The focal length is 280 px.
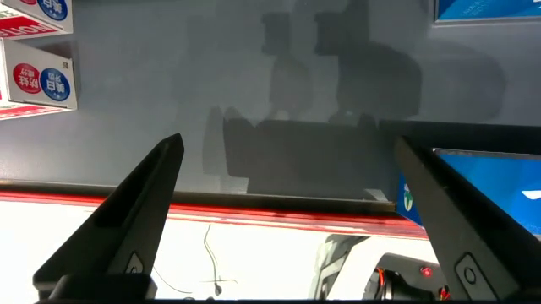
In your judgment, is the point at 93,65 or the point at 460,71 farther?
the point at 93,65

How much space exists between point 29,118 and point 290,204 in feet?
0.645

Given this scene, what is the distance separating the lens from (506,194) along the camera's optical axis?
0.362 ft

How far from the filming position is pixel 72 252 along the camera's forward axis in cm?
7.2

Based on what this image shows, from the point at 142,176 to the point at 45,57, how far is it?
14.0 cm

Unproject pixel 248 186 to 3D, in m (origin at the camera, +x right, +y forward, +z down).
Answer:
(-0.012, 0.177, 0.019)

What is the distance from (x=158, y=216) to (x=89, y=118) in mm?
128

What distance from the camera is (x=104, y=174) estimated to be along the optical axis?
0.619ft

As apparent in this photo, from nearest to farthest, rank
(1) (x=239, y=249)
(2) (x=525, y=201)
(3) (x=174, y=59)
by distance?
1. (2) (x=525, y=201)
2. (3) (x=174, y=59)
3. (1) (x=239, y=249)

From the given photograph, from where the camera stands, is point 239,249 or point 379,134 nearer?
point 379,134

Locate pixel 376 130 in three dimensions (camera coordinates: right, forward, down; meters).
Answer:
(0.063, 0.163, -0.015)

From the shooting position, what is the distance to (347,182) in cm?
17.0

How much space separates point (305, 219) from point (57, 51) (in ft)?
0.682

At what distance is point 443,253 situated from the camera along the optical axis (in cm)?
9.1

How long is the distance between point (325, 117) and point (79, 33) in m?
0.180

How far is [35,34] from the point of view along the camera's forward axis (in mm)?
194

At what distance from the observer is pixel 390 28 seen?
15.5 cm

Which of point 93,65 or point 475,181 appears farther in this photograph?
point 93,65

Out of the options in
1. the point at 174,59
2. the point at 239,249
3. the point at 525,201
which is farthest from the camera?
the point at 239,249

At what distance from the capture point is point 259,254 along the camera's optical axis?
3.729 feet

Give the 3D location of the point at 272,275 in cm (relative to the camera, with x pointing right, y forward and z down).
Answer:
(1.7, 114.8, 49.5)

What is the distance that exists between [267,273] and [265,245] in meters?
0.126

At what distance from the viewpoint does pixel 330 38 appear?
0.532 ft
